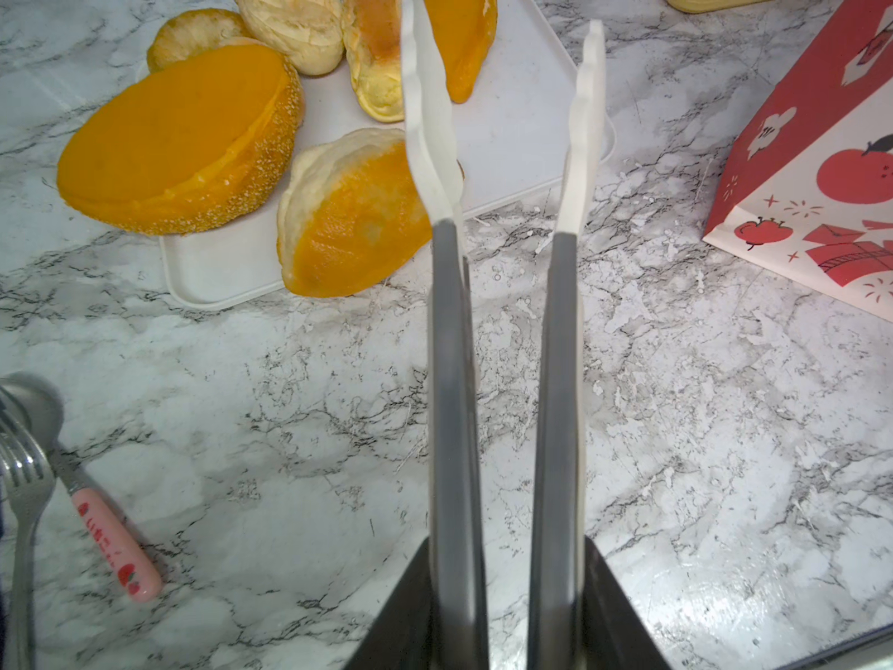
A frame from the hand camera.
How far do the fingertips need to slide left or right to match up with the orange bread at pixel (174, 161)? 21.6 centimeters to the left
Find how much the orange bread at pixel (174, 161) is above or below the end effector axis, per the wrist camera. 7.6 centimeters up
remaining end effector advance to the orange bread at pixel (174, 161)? About 20.8 centimeters
